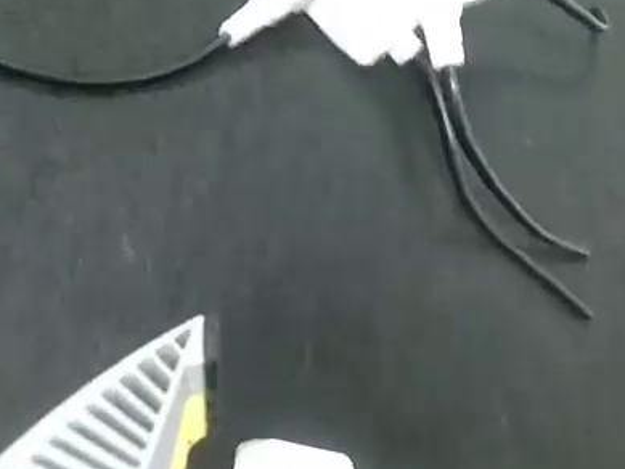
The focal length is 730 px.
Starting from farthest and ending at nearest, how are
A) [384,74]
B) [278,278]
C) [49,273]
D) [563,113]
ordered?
[563,113]
[384,74]
[278,278]
[49,273]

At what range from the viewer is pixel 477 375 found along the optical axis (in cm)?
26.4

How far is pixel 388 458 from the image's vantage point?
0.770ft

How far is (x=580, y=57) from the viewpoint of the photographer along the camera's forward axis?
1.163 ft

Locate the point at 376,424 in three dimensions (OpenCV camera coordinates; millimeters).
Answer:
(20, 61, 236)

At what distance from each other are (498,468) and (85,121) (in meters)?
0.178

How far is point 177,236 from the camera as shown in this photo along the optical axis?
0.218 metres

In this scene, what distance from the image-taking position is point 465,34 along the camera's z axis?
0.316 metres

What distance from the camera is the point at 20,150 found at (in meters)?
0.200

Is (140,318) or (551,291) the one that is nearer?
(140,318)

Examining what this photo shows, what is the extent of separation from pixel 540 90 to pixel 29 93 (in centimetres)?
22.2

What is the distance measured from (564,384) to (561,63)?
14.9cm

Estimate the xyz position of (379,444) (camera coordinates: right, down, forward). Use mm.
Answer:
(21, 66, 234)

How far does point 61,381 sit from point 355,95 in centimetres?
14.9

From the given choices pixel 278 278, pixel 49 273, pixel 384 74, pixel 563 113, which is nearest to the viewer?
pixel 49 273

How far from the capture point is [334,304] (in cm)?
24.1

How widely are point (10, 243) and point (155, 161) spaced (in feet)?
0.168

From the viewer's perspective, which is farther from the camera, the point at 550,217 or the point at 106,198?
the point at 550,217

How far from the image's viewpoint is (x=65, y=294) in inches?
7.68

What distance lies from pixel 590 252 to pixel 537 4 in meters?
0.121

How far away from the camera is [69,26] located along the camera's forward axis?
0.220 meters

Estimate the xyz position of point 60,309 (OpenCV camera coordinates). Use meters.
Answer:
(-0.068, 0.020, 0.193)

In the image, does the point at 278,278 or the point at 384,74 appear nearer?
the point at 278,278
